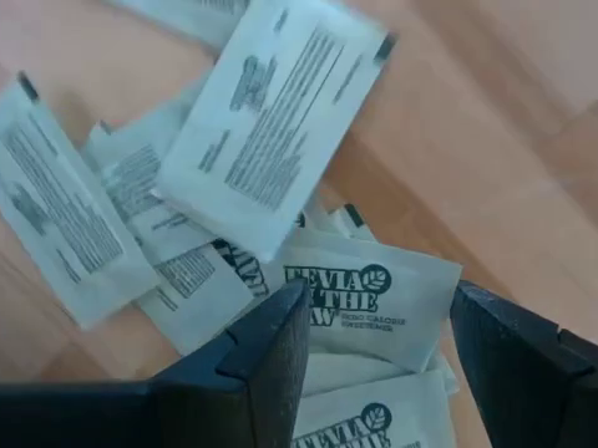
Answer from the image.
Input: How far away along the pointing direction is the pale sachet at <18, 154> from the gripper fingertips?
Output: 1.6 cm along the approach axis.
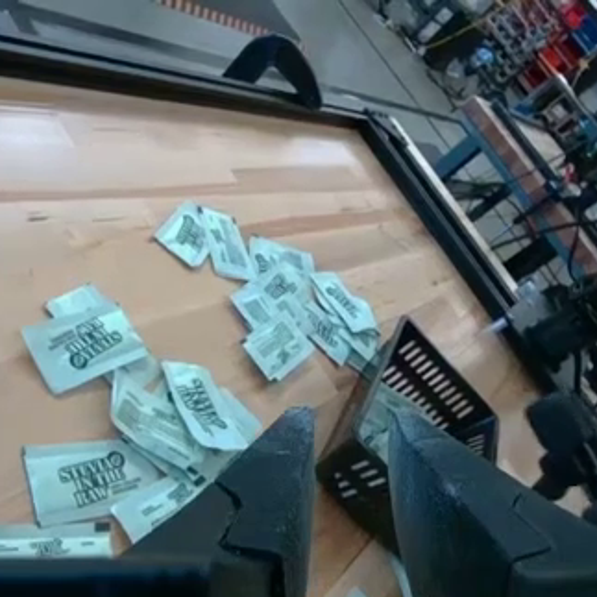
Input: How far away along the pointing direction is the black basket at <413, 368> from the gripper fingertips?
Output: 32.3 cm along the approach axis.
